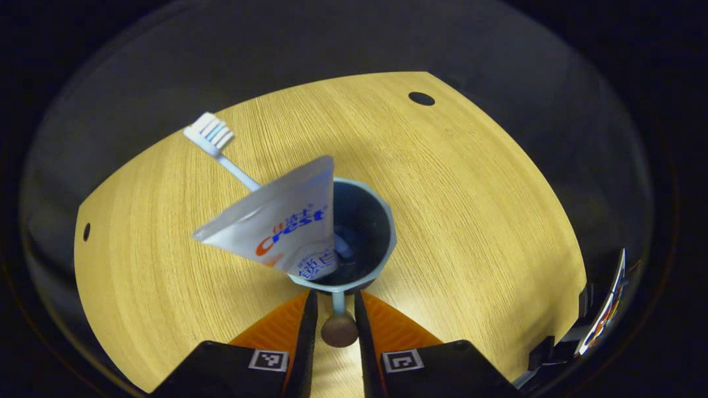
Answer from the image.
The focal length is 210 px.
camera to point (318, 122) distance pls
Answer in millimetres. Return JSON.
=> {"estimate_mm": 375}
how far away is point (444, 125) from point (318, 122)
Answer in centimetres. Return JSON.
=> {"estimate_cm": 26.0}
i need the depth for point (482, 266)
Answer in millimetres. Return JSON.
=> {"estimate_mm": 251}
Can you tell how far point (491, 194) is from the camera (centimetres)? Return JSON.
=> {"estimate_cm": 31.7}
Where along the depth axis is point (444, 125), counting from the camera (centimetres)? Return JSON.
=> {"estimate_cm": 39.3}
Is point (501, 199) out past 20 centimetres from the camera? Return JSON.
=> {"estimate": true}
